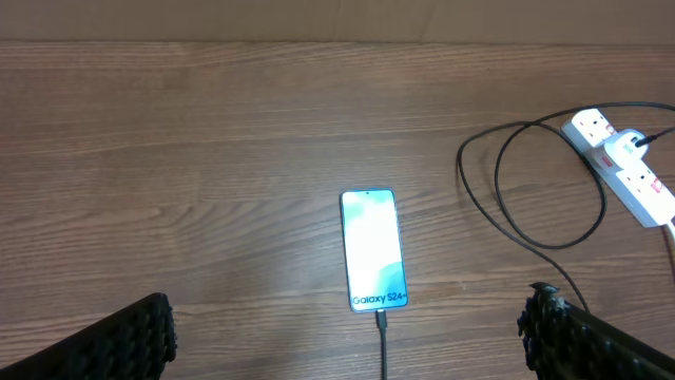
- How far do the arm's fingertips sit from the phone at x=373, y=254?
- 14.4 in.
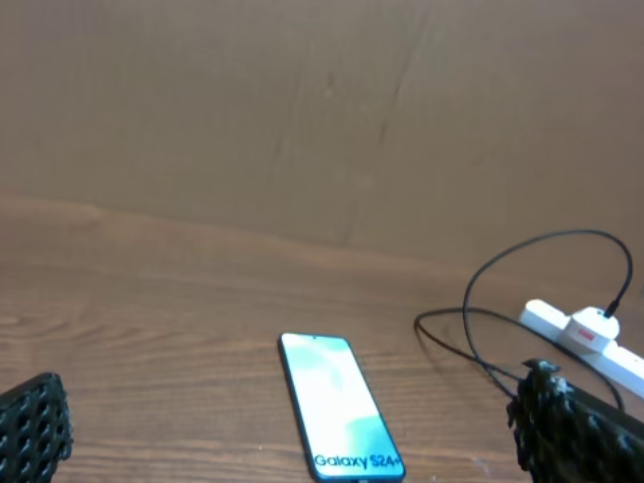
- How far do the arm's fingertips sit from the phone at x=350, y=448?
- 10.8 in.
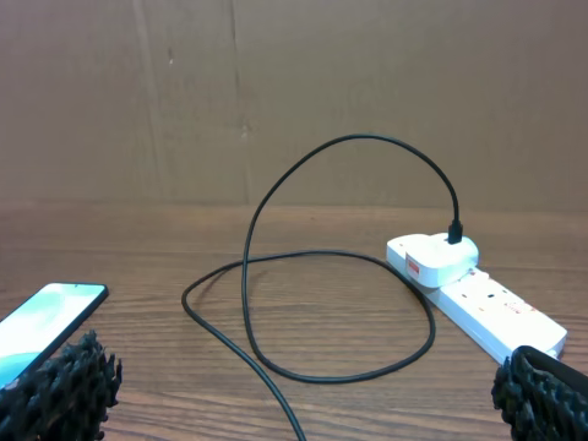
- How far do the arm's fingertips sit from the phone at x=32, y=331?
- 15.4 in.
